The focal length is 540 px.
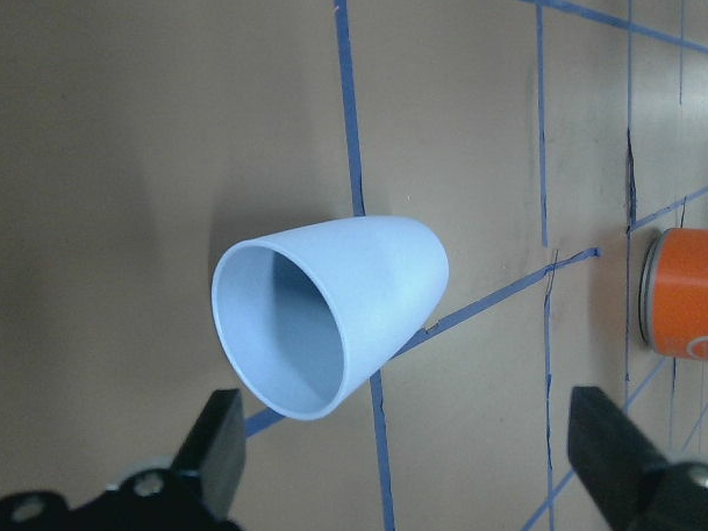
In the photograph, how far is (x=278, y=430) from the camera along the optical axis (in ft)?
0.938

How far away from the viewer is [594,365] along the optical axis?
0.618 m

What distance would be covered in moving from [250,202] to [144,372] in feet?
0.296

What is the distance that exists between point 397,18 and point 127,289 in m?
0.224

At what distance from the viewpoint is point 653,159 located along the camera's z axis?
71.7 cm

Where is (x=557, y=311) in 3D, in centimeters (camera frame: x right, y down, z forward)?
(20.0, 4.6, 52.9)

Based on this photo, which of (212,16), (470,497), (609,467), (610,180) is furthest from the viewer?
(610,180)

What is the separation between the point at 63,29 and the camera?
0.652 feet

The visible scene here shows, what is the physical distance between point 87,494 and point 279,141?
0.176 m

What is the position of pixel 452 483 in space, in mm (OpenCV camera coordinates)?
(76, 168, 415)

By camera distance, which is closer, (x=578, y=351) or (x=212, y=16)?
(x=212, y=16)

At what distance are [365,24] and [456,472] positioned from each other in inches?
12.72

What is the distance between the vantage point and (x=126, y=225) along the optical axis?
0.725 feet

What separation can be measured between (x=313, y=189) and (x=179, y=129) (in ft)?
0.261

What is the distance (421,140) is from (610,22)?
0.362 metres

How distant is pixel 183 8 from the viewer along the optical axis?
230 millimetres

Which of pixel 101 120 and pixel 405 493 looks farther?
pixel 405 493

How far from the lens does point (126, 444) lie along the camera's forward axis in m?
0.228

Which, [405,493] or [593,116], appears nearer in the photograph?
[405,493]

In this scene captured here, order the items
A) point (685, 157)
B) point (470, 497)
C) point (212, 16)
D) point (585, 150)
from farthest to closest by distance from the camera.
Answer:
point (685, 157) → point (585, 150) → point (470, 497) → point (212, 16)

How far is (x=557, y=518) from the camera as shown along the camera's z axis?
1.883ft

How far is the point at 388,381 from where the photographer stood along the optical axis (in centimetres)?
34.9

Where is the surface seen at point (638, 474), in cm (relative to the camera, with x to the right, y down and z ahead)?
(5.6, 4.1, 10.6)
